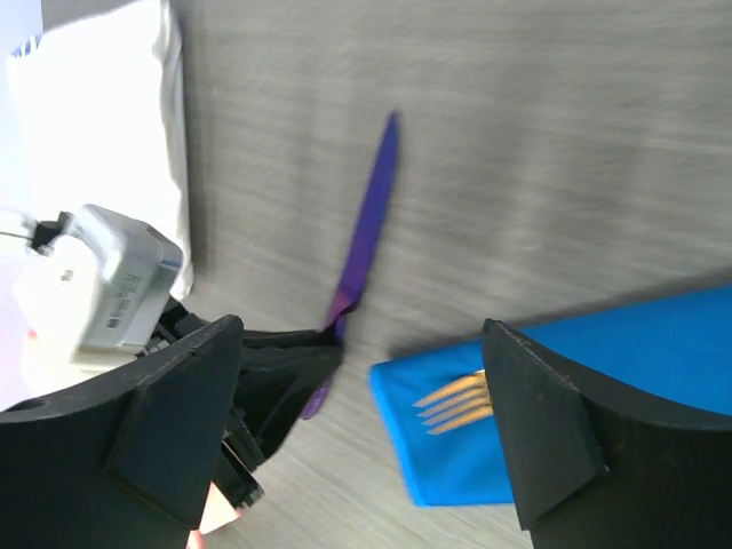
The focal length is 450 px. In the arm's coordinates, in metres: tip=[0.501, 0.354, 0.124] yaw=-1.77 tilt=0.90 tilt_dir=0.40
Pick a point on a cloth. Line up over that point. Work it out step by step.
Cloth: at (667, 348)
Where the gripper would land: (476, 282)
Gap right in the picture ≈ 0.085 m
Gap up in the picture ≈ -0.012 m
Picture right, in the arm's axes = (cos(yaw), sin(yaw)) = (cos(-1.77), sin(-1.77)) = (-0.198, -0.980)
Picture up, in the arm's axes = (-sin(yaw), cos(yaw)) = (0.980, -0.198)
Move = gap right × picture right + gap up × picture up = 0.085 × (-0.198, -0.980) + (-0.012) × (0.980, -0.198) = (-0.029, -0.081) m
New position = tip + move = (0.501, 0.354) + (-0.029, -0.081) = (0.472, 0.273) m
Length of the move = √((-0.029)² + (-0.081)²) = 0.086 m
Lined up before the move (within 0.02 m)? 0.086 ≥ 0.02, so no
